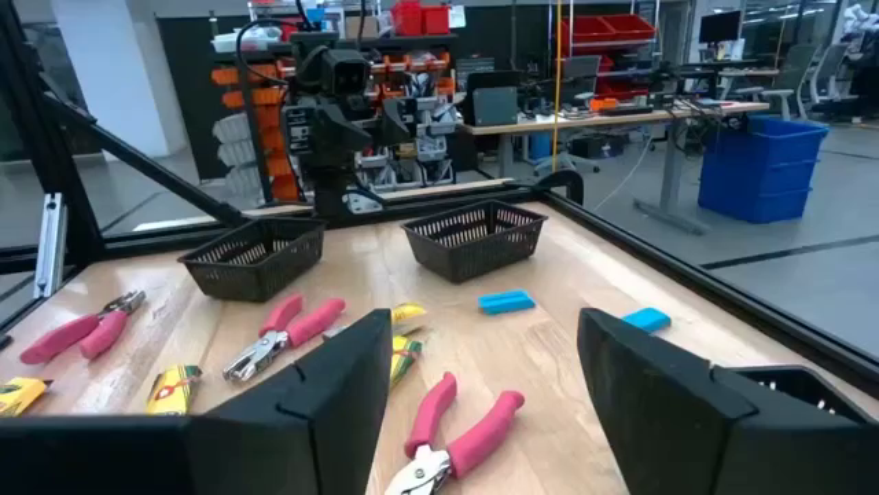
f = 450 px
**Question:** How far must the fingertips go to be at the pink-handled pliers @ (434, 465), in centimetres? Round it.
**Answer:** Roughly 19 centimetres

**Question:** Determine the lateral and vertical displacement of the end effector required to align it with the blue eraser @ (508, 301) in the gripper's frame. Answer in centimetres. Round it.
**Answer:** Right: 6 centimetres, down: 15 centimetres

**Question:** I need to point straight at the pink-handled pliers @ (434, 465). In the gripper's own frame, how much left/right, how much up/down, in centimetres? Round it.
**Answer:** Left: 2 centimetres, down: 16 centimetres

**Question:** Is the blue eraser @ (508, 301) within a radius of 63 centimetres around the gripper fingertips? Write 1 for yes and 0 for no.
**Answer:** 1

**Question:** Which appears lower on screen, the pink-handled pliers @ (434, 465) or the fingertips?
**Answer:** The pink-handled pliers @ (434, 465)

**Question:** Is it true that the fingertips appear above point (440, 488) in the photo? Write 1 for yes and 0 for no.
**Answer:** 1

